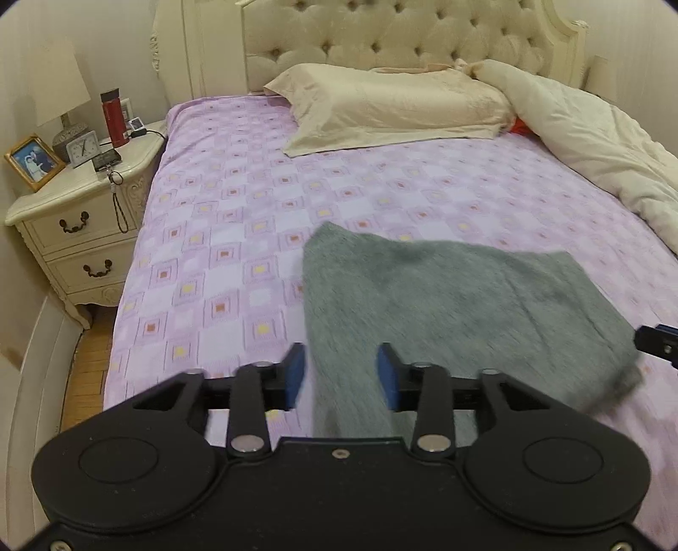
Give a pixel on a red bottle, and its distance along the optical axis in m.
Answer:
(111, 116), 0.604 m

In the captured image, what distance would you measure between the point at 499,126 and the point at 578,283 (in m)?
0.619

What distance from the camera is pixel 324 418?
18.4 centimetres

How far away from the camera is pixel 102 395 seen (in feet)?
2.374

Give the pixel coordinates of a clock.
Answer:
(81, 145)

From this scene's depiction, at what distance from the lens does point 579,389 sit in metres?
0.166

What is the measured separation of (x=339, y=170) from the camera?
484 millimetres

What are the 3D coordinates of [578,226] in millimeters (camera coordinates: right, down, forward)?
(371, -80, 392)

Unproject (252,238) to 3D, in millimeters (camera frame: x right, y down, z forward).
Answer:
(-107, -45, 359)

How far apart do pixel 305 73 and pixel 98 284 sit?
86.8cm

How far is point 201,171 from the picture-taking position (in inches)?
20.15

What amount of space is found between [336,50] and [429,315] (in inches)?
35.38

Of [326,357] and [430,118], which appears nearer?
[326,357]

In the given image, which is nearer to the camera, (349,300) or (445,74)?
(349,300)

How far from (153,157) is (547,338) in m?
0.852

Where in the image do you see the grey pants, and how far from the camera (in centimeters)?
(459, 304), 23.7 centimeters

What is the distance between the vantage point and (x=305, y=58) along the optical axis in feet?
2.508

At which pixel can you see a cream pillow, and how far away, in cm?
(395, 109), 59.1 cm

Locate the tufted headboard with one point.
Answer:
(402,32)

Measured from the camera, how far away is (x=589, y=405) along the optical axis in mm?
161

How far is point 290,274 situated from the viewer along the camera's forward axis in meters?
0.316

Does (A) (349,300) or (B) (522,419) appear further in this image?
(A) (349,300)

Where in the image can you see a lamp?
(59, 84)
